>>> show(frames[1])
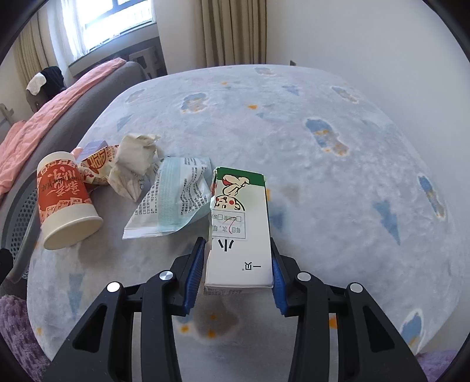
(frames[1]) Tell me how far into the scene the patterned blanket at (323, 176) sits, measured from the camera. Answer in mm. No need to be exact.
Relative to the camera, the patterned blanket at (323, 176) sits at a depth of 180 millimeters.
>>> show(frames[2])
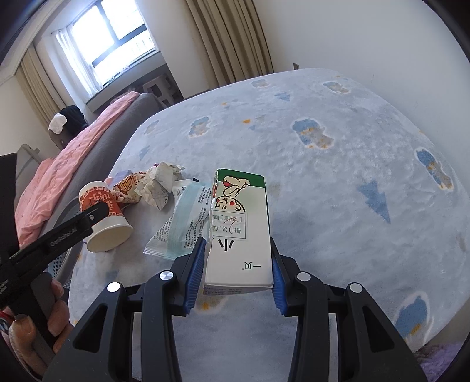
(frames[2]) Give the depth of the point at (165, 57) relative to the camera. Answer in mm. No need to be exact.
The distance between the lens and the point at (165, 57) is 1410 millimeters.
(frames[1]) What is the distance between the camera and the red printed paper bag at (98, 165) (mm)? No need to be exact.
By my estimate, the red printed paper bag at (98, 165) is 172 millimeters from the camera.
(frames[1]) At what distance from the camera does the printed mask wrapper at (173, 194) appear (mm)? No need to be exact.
The printed mask wrapper at (173, 194) lies at roughly 116 millimeters from the camera.
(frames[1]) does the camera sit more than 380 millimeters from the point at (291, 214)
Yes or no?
no
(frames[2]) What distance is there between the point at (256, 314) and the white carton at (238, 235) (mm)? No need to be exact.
The white carton at (238, 235) lies at a distance from the point at (256, 314) of about 82 millimeters.
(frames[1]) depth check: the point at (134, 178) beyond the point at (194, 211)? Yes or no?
yes
